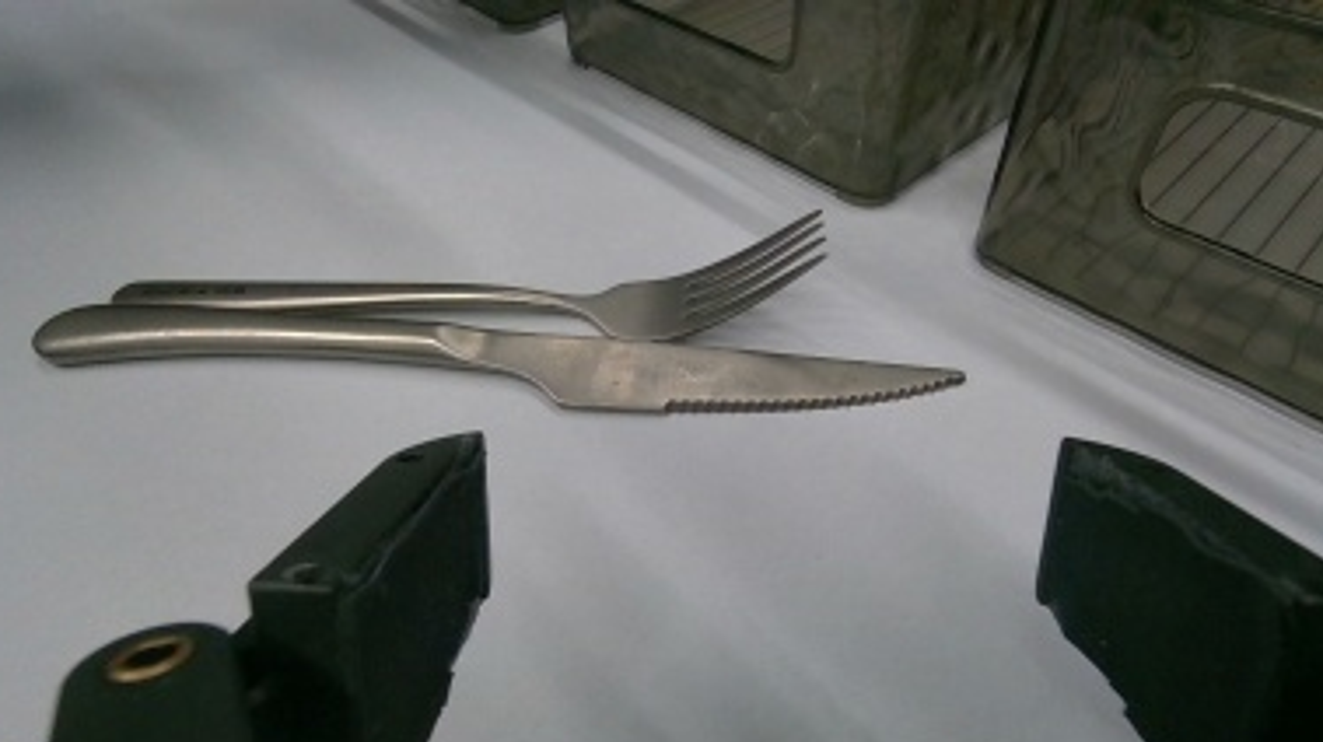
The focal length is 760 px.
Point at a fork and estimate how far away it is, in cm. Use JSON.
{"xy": [645, 309], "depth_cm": 19.6}
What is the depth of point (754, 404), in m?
0.18
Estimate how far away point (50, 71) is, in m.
0.30
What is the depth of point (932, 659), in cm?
13.6
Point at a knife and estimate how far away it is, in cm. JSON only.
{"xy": [603, 376], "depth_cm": 18.5}
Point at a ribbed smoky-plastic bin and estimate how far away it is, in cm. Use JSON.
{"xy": [1212, 194], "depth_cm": 22.4}
